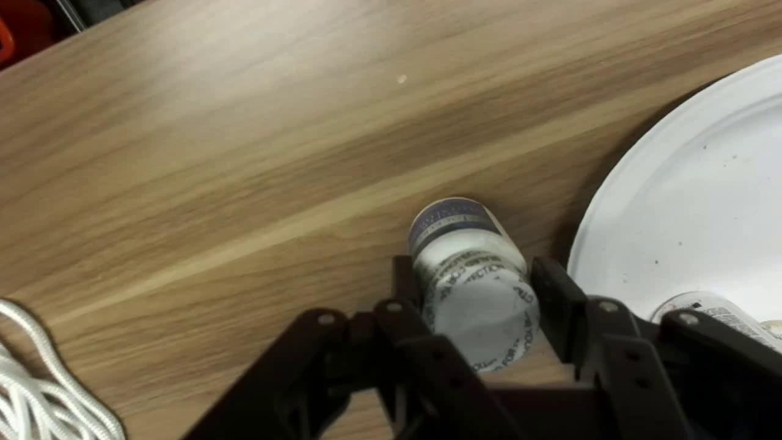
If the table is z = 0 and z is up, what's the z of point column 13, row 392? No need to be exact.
about 16 mm

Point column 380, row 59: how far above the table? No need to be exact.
about 0 mm

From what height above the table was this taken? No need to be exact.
about 222 mm

